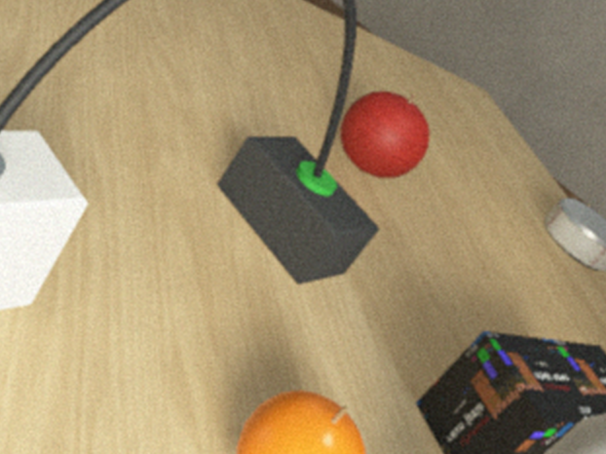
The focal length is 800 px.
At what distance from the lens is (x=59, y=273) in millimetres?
425

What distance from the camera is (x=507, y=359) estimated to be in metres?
0.474

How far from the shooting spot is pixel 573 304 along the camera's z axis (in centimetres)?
78.1

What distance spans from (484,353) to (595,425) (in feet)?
0.554

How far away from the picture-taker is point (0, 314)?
383mm

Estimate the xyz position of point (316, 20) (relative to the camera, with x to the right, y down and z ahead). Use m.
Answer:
(0.018, -0.270, 1.032)

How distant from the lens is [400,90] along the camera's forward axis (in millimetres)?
997

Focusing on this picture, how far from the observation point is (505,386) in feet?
1.540

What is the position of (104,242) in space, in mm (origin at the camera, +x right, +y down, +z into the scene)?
(-116, 9, 464)

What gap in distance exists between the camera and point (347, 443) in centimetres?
37.0

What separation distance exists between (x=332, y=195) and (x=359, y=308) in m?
0.080

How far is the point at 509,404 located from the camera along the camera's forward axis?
1.528ft

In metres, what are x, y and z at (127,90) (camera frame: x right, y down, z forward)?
(-0.137, -0.106, 0.613)

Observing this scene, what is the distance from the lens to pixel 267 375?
460mm
